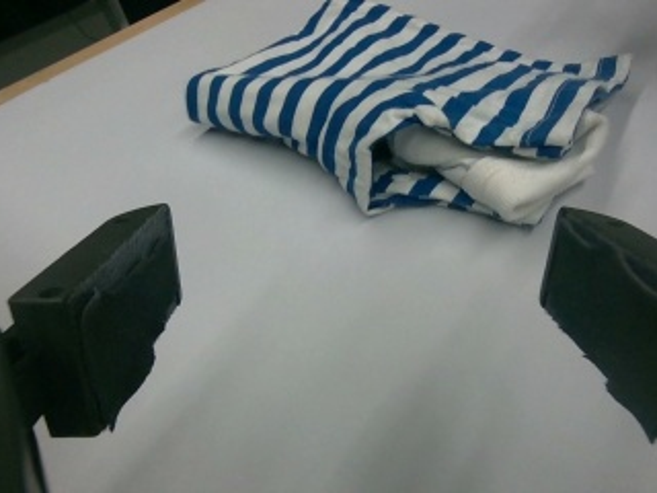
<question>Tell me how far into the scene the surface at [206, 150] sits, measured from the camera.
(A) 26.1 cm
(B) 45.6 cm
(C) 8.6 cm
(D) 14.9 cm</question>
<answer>(A)</answer>
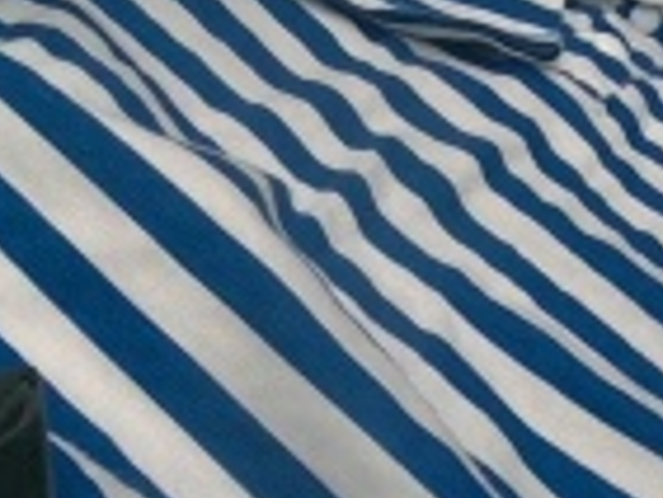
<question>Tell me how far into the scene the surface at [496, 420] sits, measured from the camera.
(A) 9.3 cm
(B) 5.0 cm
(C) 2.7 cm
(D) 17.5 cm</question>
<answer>(D)</answer>
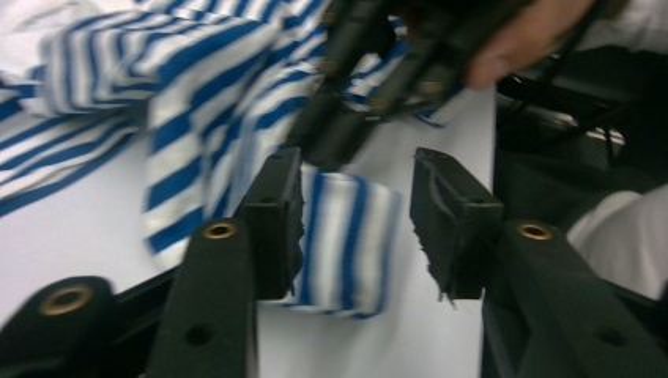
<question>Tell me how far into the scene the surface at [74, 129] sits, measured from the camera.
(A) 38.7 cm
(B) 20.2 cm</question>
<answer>(B)</answer>
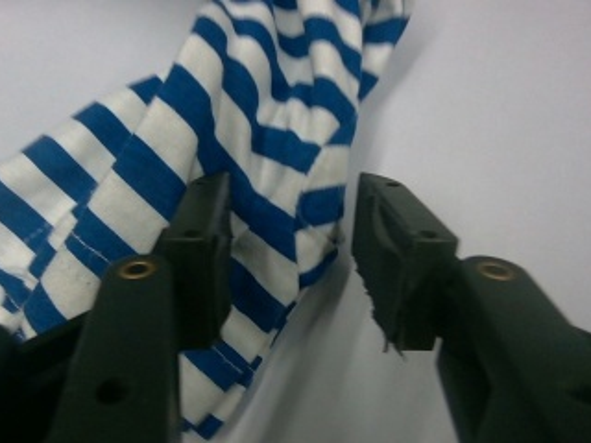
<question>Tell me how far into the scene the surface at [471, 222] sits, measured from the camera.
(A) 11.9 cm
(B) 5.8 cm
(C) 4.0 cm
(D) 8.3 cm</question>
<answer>(A)</answer>
